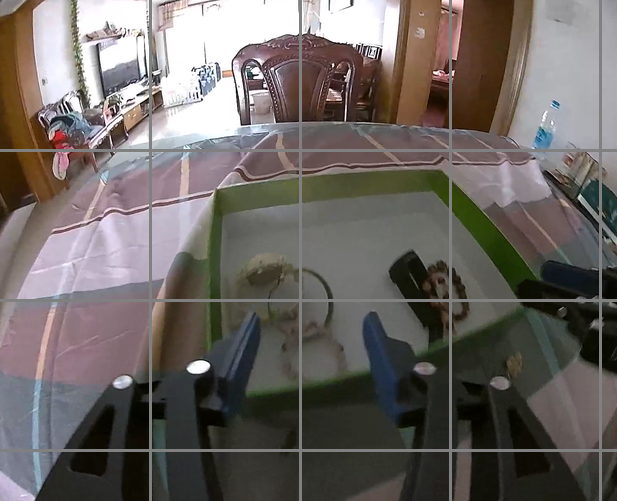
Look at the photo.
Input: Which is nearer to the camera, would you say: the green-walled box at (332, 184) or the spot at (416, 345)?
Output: I'd say the spot at (416, 345).
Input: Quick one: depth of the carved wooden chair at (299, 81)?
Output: 77.5 cm.
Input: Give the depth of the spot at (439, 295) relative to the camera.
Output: I'd say 23.7 cm.
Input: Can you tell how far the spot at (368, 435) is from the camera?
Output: It's about 16.3 cm away.
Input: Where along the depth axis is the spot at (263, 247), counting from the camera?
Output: It's 29.4 cm away.
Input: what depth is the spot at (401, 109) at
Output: Close to 189.5 cm.
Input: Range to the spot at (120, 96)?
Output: Around 257.3 cm.
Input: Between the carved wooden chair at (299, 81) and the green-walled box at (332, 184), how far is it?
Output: That's roughly 70.6 cm.
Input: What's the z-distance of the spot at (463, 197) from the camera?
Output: It's about 26.8 cm away.
